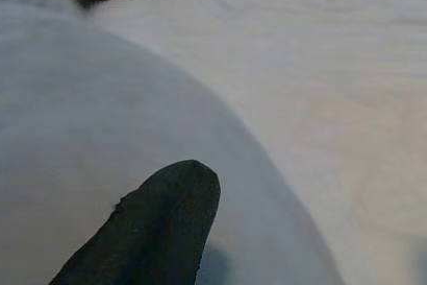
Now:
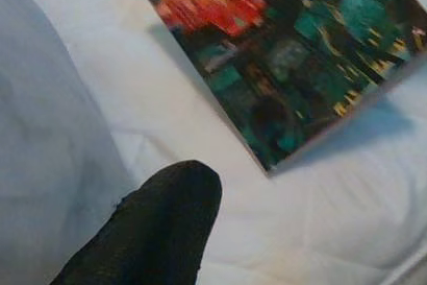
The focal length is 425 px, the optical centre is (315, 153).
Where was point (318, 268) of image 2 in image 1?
out of view
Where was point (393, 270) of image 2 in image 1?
out of view
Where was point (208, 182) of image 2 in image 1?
on the gripper
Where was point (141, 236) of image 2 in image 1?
on the gripper
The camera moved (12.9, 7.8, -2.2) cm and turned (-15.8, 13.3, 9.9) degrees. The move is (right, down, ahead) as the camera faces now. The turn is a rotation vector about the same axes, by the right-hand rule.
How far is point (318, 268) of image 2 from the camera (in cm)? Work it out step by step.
In image 1: out of view, so can't triangulate
Estimated depth ≈ 26.2 cm
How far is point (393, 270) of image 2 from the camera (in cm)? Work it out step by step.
In image 1: out of view, so can't triangulate
Estimated depth ≈ 29.9 cm
